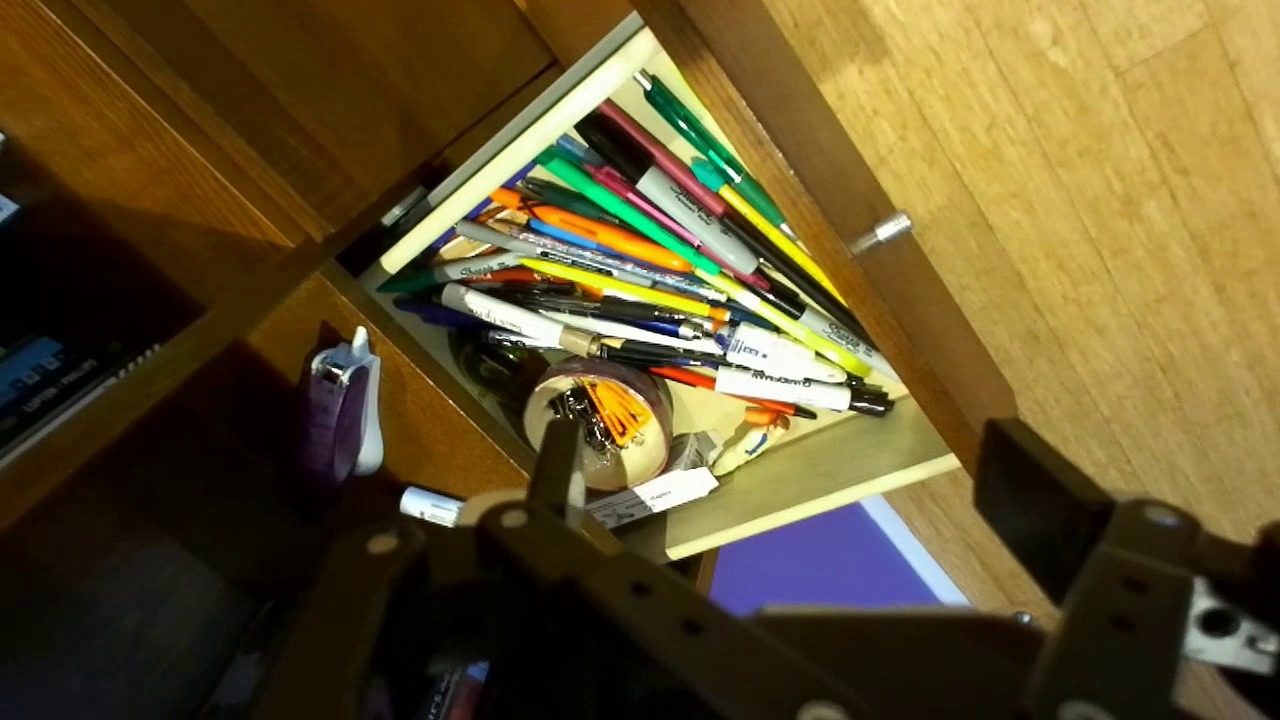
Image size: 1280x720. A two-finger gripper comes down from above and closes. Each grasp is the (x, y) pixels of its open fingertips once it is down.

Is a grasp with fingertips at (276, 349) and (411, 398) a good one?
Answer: No

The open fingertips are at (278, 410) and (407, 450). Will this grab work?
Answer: Yes

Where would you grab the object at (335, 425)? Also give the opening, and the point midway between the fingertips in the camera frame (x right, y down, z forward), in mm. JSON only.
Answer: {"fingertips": [[281, 419], [406, 467]], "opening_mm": 81, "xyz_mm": [-180, 47, 440]}

